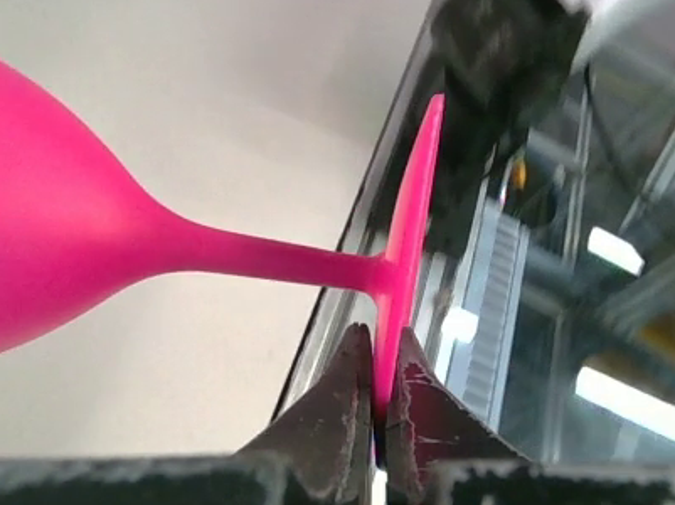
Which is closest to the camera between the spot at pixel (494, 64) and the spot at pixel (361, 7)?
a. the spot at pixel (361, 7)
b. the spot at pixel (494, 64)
b.
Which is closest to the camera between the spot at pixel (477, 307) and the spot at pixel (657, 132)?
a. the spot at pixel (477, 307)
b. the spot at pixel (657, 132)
a.
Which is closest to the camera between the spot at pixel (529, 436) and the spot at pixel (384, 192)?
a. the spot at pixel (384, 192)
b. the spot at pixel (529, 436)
b.
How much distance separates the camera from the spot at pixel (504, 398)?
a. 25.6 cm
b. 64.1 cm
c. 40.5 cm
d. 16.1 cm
c.
